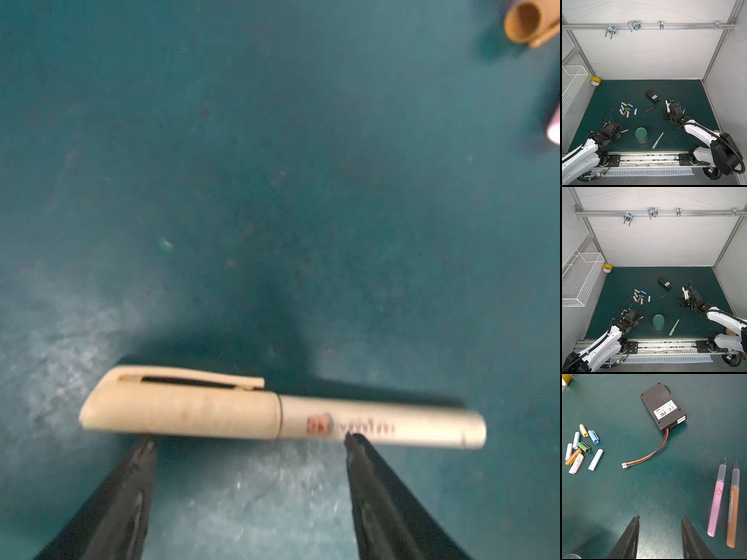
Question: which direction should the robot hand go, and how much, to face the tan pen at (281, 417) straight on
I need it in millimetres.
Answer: 11 mm to the right; 6 mm up

